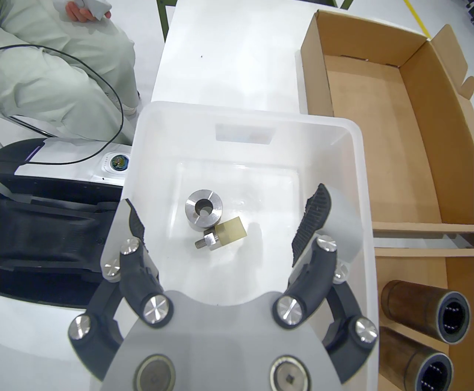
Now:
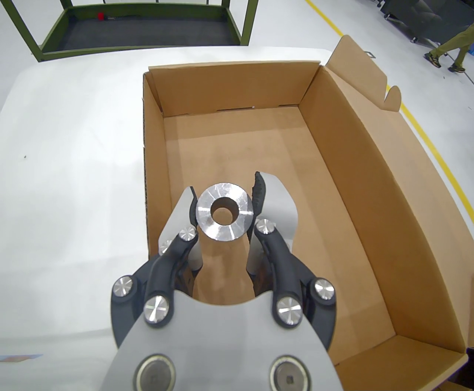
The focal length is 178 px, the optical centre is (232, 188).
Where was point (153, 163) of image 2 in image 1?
[320, 72]
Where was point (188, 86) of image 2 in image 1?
[335, 31]
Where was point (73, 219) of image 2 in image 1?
[245, 102]
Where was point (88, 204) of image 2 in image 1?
[254, 96]
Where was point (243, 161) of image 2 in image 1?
[358, 95]
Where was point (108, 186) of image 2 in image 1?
[266, 88]
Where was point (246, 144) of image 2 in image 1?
[360, 84]
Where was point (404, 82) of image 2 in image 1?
out of view
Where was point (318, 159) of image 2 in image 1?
[409, 108]
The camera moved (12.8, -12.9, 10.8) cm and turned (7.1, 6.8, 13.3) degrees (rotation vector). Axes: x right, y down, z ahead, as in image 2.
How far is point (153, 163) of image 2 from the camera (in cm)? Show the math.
Same point in image 1: (320, 72)
Lens distortion: too large to triangulate
Estimated depth: about 16.2 cm
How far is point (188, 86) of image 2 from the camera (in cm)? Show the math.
Same point in image 1: (335, 31)
Lens distortion: too large to triangulate
Estimated depth: about 21.1 cm
